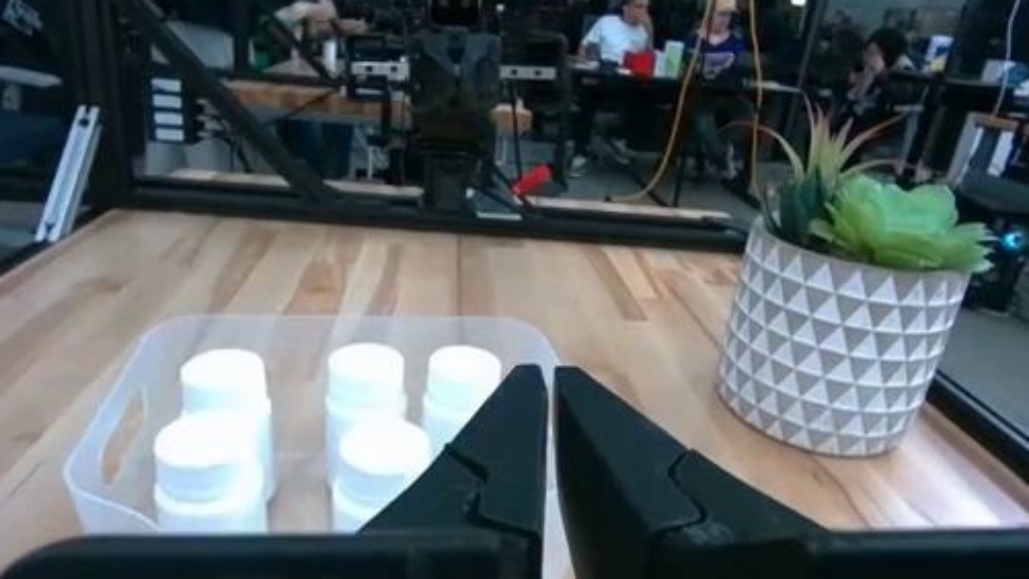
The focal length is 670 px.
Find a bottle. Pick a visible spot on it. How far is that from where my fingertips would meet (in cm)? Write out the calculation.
Where the fingertips would meet: pixel (564, 401), depth: about 10.9 cm
Bottle: pixel (387, 444), depth: about 26.5 cm
Ahead = object depth - fingertip depth = 26.5 - 10.9 = 15.6 cm
Right of the fingertips: about -5.5 cm
Down from the fingertips: about 4.4 cm
Total distance = sqrt(ahead^2 + right^2 + down^2) = sqrt(15.6^2 + (-5.5)^2 + 4.4^2) = 17.1 cm
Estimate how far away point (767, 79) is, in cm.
433.3
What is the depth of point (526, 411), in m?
0.088
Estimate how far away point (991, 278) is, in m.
3.202
